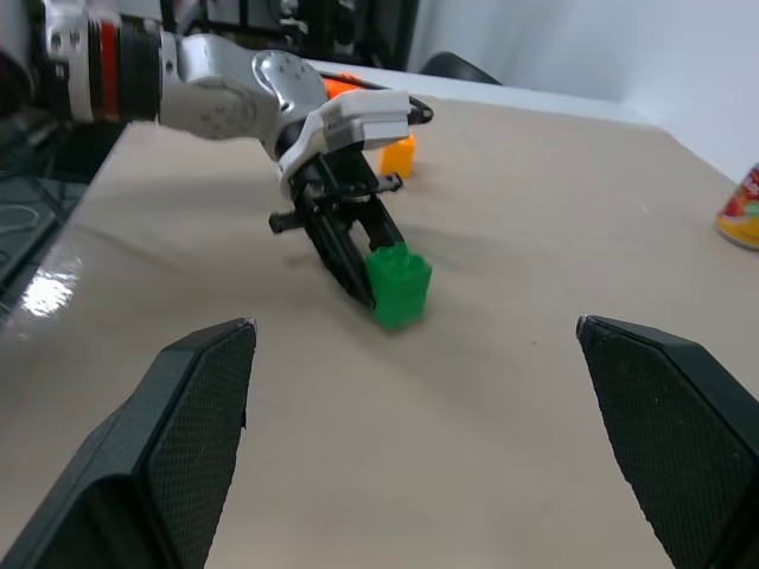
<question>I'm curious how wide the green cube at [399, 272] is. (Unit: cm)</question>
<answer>3.7 centimetres</answer>
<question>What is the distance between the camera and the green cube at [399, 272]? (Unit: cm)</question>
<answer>29.6 centimetres</answer>
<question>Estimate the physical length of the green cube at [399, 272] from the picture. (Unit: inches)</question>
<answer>2.0 inches</answer>
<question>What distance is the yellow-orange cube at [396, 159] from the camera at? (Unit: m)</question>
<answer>0.461 metres</answer>
